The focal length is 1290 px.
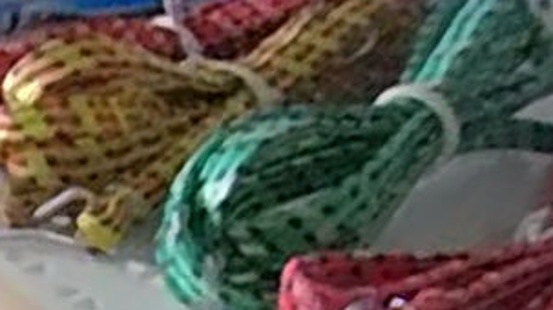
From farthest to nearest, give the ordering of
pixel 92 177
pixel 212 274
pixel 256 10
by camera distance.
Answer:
pixel 256 10 → pixel 92 177 → pixel 212 274

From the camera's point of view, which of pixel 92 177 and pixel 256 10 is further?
pixel 256 10

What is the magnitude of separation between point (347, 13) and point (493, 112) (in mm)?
86

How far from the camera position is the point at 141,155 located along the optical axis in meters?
0.405

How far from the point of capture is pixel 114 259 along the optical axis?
0.387 meters

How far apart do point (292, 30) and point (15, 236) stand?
14.6 centimetres

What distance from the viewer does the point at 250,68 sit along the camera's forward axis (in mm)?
468

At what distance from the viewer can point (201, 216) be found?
0.352m

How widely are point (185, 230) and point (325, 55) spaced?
5.71 inches

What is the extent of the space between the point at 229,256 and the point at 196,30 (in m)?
0.162

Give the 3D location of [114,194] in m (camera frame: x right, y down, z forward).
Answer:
(-0.049, 0.012, 0.389)

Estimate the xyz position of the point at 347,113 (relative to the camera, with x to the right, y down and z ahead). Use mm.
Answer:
(22, -12, 400)

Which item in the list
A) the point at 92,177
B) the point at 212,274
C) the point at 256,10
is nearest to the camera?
the point at 212,274

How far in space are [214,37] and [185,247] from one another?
165 mm

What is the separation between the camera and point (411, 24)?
1.669 ft

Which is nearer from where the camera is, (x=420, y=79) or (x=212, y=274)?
(x=212, y=274)

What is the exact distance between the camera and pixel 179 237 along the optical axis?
0.352 m

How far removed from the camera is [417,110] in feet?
1.323

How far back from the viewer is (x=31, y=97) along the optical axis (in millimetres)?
388

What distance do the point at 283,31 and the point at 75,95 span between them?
115 millimetres

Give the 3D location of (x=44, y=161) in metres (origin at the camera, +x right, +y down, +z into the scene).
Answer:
(-0.070, 0.002, 0.389)

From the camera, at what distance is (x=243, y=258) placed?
0.357 meters
